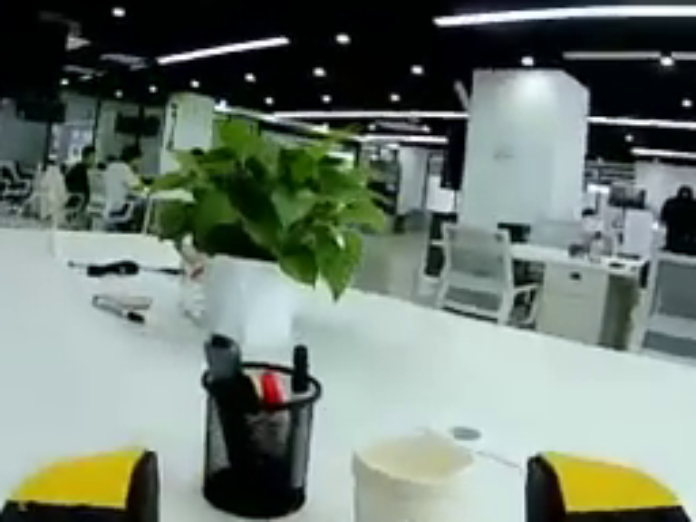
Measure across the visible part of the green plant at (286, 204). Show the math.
True span ≈ 28.4 cm
Opposite edges: (177, 169), (361, 228)
Apparent span = √((361 − 177)² + (228 − 169)²) = 193 px
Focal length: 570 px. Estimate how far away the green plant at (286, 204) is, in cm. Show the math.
Distance = focal length × true span / apparent span = 570 × 28.4 / 193 = 83.9 cm
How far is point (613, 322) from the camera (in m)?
2.983
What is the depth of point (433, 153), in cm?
522.2
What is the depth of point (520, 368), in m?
0.834
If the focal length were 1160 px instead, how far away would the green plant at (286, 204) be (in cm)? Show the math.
Distance = focal length × true span / apparent span = 1160 × 28.4 / 193 = 170.7 cm
